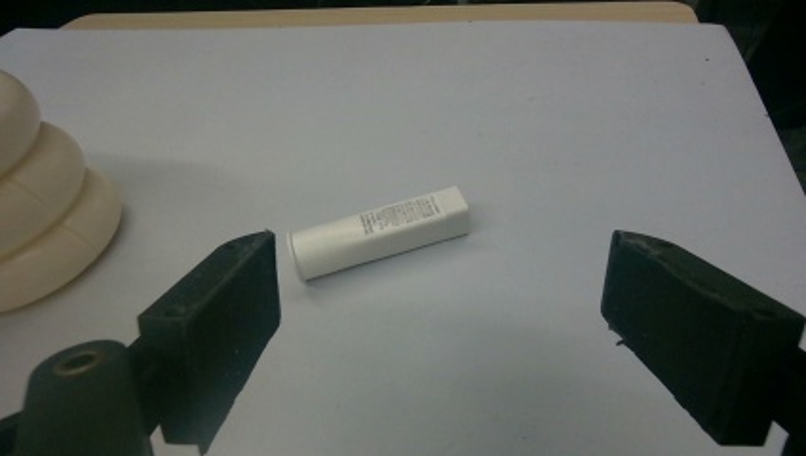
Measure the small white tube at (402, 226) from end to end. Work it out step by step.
Physical size ~ 8.5 cm
Endpoints: (292, 258), (466, 208)
Apparent size = sqrt((466 - 292)**2 + (258 - 208)**2) = 181 px
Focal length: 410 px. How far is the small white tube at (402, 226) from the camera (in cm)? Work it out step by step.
Distance from the camera = focal length * physical size / apparent size = 410 * 8.5 / 181 = 19.3 cm
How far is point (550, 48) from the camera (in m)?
0.322
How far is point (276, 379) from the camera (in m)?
0.176
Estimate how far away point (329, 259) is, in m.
0.195
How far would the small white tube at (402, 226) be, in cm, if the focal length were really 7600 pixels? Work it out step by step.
Distance from the camera = focal length * physical size / apparent size = 7600 * 8.5 / 181 = 356.9 cm
